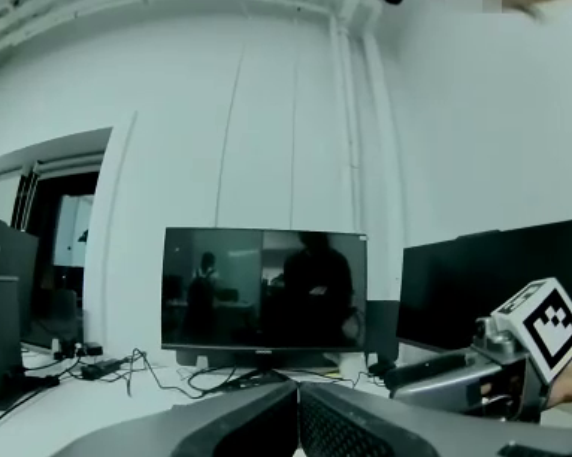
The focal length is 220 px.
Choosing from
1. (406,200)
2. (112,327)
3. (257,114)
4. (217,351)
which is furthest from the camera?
(257,114)

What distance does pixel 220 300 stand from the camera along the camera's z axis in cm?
60.2

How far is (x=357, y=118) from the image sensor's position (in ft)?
3.492

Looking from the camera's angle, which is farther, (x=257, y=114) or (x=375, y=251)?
(x=257, y=114)

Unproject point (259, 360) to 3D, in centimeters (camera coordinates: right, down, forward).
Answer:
(-9.1, 42.7, 64.7)

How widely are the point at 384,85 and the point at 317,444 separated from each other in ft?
4.839

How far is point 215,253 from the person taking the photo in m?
0.636

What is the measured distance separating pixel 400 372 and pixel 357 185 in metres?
0.817

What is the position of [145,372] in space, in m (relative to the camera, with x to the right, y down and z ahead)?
(-0.466, 0.446, 0.566)

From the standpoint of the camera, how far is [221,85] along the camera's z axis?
108.8cm

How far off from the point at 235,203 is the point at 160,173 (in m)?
0.365

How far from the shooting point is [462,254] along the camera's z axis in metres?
0.519

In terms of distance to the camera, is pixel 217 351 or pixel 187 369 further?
pixel 187 369

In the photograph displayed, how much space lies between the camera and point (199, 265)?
2.048 feet

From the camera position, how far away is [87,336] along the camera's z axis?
0.681m

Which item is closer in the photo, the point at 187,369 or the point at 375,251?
the point at 187,369

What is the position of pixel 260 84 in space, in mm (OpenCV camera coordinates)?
(-132, -755, 1117)

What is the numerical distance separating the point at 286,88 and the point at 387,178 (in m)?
0.689

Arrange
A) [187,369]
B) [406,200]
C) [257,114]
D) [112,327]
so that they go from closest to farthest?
[187,369] → [112,327] → [406,200] → [257,114]

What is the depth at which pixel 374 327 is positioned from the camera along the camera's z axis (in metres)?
0.710

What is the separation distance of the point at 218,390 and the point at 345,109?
4.110 feet

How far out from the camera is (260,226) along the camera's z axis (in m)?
0.914

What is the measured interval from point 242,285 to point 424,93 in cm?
135.6
